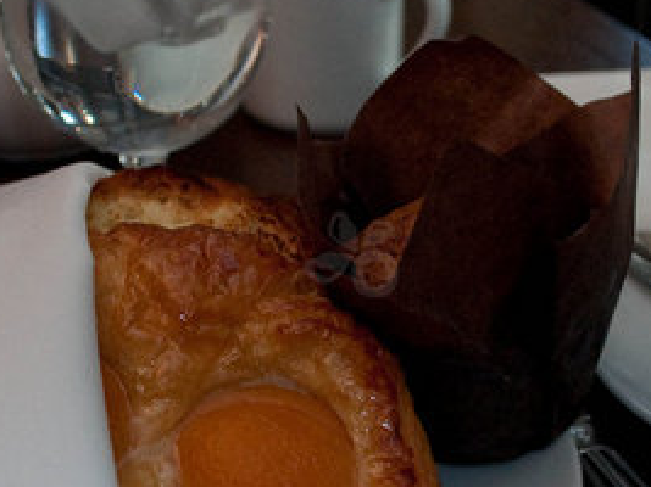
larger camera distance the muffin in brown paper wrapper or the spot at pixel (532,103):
the spot at pixel (532,103)
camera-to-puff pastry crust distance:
406 millimeters
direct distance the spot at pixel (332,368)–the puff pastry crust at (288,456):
26 millimeters
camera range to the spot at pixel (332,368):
418 millimeters
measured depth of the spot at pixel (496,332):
429 millimeters
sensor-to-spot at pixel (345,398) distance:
414 millimeters
